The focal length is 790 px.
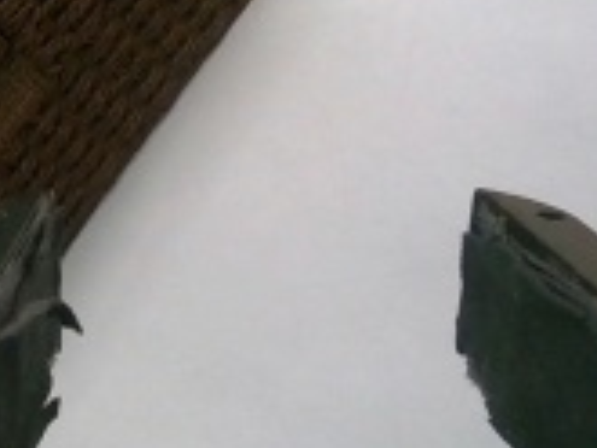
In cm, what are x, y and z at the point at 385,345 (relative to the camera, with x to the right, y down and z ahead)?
(2.7, 3.9, 26.4)

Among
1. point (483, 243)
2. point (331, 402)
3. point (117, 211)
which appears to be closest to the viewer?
point (483, 243)

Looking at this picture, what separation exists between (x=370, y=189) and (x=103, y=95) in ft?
0.54

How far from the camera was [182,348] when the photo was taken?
0.31 m

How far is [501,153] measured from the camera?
286 mm

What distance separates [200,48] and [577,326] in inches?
14.62

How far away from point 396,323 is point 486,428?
0.05 meters

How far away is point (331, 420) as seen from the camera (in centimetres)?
25.7

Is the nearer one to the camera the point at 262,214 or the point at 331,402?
the point at 331,402

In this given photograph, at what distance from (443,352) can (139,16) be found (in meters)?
0.25

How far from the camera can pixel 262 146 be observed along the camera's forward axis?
36.3 centimetres

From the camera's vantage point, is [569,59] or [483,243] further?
[569,59]

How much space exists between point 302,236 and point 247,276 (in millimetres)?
27

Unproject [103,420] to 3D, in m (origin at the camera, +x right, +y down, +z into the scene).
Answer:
(-0.079, 0.079, 0.311)

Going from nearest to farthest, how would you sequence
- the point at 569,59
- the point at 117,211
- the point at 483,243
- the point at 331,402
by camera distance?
the point at 483,243 → the point at 331,402 → the point at 569,59 → the point at 117,211

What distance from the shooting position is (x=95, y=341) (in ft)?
1.12

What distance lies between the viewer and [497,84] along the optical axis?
0.31 meters

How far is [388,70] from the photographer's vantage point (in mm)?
347

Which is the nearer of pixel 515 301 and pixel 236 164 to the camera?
pixel 515 301

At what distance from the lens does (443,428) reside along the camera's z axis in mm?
236

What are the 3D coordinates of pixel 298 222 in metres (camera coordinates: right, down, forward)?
(-0.001, -0.001, 0.320)

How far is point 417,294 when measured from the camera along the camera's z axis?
0.881 ft

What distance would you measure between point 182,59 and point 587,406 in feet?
1.21
